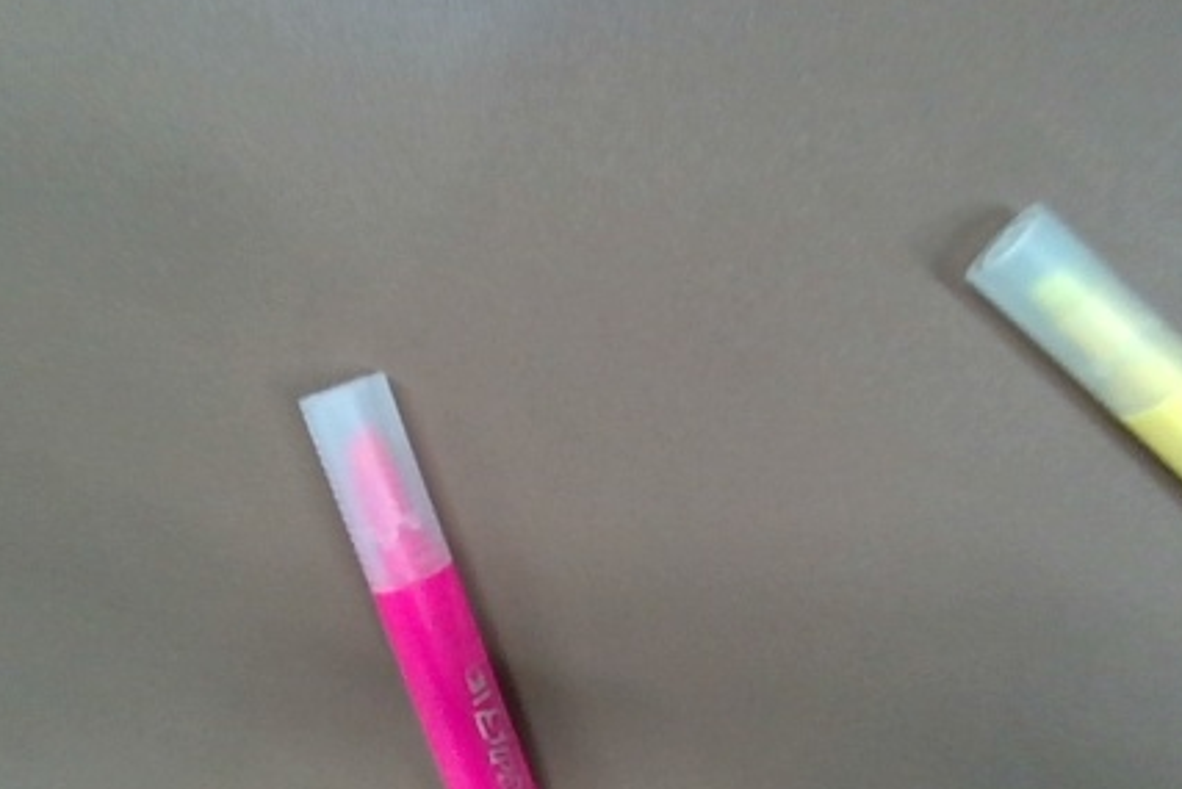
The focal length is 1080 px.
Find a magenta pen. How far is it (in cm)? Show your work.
Location: (463, 748)
Edges: (424, 734), (507, 702)
Span in pixels = √((507 - 424)² + (734 - 702)²) = 89 px
True span ≈ 1.5 cm
Distance from the camera = focal length · true span / span in pixels = 1080 · 1.5 / 89 = 18.2 cm
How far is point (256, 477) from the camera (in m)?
0.191
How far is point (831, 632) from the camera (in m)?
0.190
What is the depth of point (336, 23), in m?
0.174
